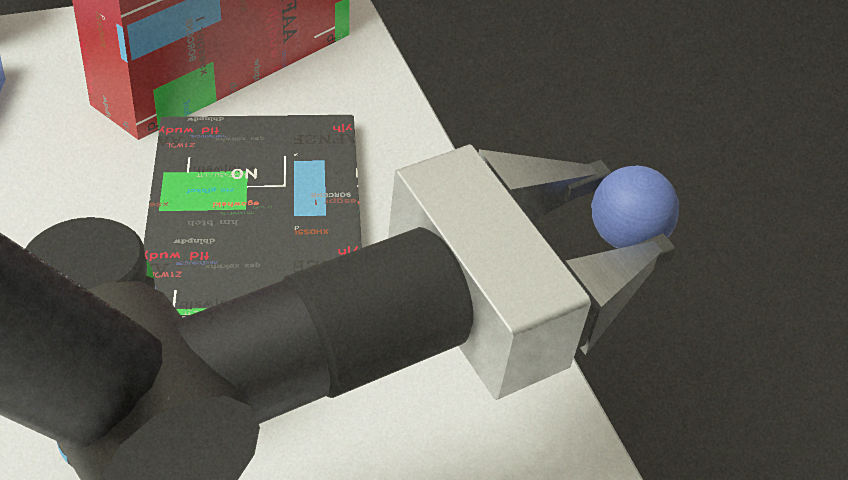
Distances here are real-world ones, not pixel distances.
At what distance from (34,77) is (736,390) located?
4.162 feet

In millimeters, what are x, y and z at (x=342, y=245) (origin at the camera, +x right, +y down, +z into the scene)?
(-51, 3, 776)

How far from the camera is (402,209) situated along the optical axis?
54.3cm

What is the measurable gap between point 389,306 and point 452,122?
1888 mm

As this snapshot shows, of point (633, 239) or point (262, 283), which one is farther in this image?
point (262, 283)

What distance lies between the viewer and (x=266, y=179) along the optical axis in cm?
82.2

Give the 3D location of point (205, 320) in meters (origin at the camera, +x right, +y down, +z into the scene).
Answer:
(-0.085, 0.031, 0.476)

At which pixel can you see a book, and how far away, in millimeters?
[248,203], 803 millimeters

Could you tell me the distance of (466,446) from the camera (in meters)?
0.68

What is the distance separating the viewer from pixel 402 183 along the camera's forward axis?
1.748 ft

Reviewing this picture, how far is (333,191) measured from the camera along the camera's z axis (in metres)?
0.82

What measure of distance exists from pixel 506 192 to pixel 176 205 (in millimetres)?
331

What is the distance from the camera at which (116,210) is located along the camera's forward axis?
81.4 centimetres

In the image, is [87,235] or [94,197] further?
[94,197]

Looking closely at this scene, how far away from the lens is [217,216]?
792 millimetres

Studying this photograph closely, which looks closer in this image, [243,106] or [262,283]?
[262,283]

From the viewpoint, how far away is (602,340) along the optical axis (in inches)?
76.34

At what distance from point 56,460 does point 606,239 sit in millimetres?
319
